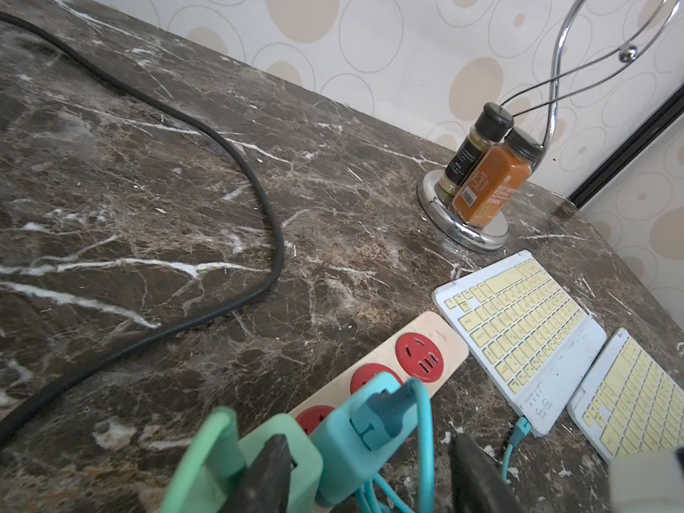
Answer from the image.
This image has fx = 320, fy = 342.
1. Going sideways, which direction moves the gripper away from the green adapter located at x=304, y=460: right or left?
right
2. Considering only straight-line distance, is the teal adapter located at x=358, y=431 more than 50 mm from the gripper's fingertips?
no
